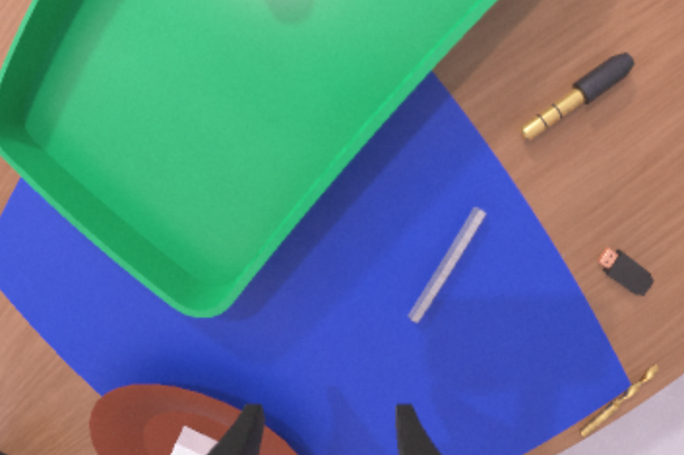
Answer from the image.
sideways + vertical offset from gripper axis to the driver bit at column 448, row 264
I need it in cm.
4.6 centimetres to the right and 2.5 centimetres up should do it.
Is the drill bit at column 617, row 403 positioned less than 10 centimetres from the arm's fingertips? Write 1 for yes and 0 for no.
0
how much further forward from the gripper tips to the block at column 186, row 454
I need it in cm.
I'd say 5.3 centimetres.
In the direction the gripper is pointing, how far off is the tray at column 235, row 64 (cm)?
The tray at column 235, row 64 is 6.3 centimetres ahead.
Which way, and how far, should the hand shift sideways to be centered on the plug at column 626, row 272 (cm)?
13.3 centimetres to the right, roughly.
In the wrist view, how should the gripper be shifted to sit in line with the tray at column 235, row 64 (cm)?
I'd say 3.7 centimetres to the left and 10.5 centimetres up.
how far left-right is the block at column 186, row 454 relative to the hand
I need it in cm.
For the block at column 186, row 454: 8.5 centimetres to the left.
